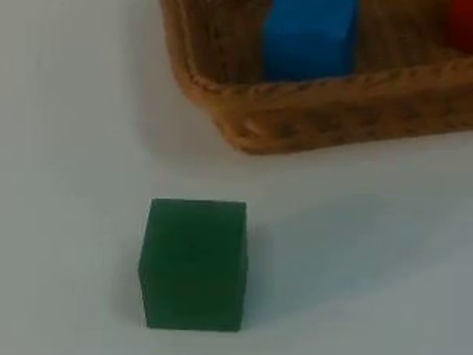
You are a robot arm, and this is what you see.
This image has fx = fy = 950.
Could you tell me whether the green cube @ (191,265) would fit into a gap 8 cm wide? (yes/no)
yes
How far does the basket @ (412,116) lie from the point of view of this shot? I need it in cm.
~57 cm
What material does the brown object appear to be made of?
It appears to be made of woven wicker or a similar material.
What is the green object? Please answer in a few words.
A cube-shaped block
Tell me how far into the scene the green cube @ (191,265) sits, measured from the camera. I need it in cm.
~47 cm
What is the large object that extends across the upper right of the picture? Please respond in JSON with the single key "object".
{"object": "basket"}
